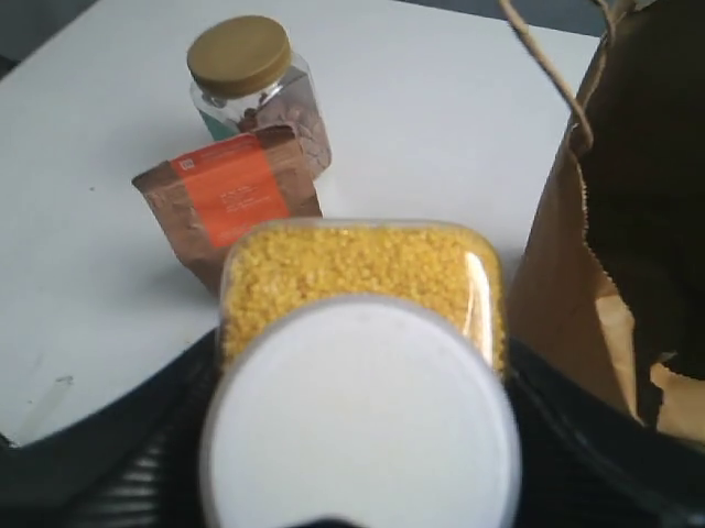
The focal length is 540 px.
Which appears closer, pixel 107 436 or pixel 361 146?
pixel 107 436

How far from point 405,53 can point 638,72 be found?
39.9 centimetres

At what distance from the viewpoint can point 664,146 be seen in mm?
373

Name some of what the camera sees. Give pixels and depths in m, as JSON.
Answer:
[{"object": "white cap", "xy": [361, 424], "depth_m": 0.077}]

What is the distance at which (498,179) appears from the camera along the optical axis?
0.55 m

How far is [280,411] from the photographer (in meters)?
0.08

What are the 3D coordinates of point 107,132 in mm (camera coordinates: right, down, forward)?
(-316, -142, 710)

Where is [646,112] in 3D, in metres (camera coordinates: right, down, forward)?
(0.192, -0.084, 0.357)

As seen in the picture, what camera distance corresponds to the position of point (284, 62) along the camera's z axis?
487mm

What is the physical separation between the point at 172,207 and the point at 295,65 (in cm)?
18.3

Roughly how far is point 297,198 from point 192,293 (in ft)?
0.56

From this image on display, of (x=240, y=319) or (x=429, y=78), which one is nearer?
(x=240, y=319)

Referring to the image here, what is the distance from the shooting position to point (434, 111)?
0.63 meters

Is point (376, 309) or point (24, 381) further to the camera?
point (24, 381)

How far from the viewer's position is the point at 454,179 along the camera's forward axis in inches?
22.25

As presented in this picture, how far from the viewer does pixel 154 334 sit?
1.708 ft

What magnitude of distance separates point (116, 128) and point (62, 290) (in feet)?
0.80

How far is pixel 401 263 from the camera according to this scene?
0.333 feet
